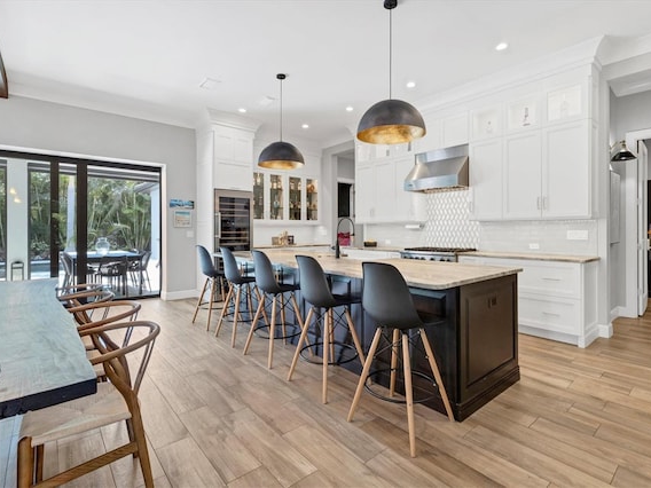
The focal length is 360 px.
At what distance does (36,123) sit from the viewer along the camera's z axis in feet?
16.3

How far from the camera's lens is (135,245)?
6.19 m

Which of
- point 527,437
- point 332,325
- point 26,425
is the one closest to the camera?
point 26,425

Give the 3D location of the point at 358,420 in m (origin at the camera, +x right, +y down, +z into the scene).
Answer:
(0.20, 1.08, 2.20)

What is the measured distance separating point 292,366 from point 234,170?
4.25 m

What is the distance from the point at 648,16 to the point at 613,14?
32cm

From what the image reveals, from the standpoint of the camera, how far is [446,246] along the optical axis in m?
5.26

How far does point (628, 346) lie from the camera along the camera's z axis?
3.50 meters

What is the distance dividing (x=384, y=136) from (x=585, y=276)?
2.48 meters

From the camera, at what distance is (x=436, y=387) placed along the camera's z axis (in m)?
2.31

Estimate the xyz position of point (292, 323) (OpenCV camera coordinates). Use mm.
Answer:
(-335, 828, 3768)

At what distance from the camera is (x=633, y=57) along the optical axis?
3599mm

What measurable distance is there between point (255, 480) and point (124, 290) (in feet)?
17.4

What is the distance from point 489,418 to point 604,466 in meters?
0.58

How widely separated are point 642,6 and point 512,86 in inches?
53.7

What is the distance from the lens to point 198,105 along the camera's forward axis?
552 cm

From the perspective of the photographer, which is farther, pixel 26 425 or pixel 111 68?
pixel 111 68

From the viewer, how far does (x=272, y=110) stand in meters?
5.73

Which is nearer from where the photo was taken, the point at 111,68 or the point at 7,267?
the point at 111,68

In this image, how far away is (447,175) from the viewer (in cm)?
467

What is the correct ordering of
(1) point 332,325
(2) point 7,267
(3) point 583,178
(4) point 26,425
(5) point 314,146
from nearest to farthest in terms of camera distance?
1. (4) point 26,425
2. (1) point 332,325
3. (3) point 583,178
4. (2) point 7,267
5. (5) point 314,146

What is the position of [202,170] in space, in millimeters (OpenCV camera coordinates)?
(-2098, -1265, 6237)

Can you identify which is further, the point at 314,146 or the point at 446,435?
the point at 314,146
